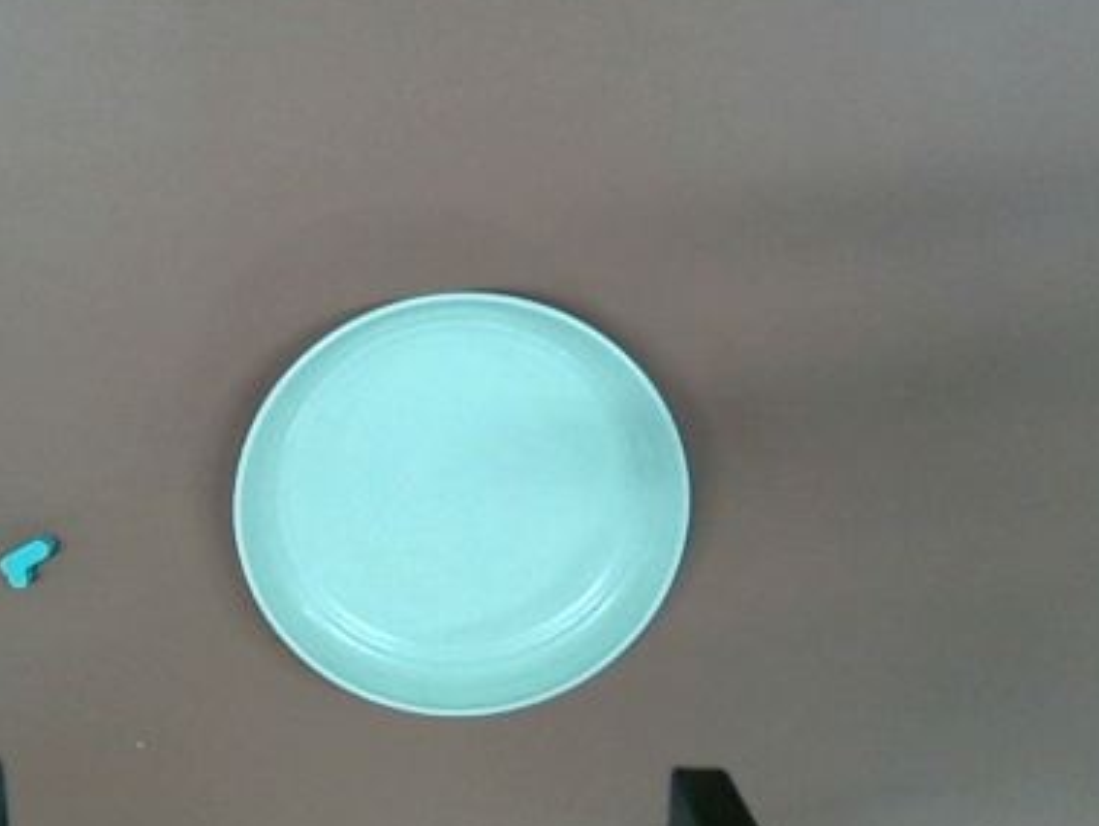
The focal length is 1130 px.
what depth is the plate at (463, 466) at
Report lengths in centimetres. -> About 50.6 cm.
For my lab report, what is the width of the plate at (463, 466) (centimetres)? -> About 19.8 cm.
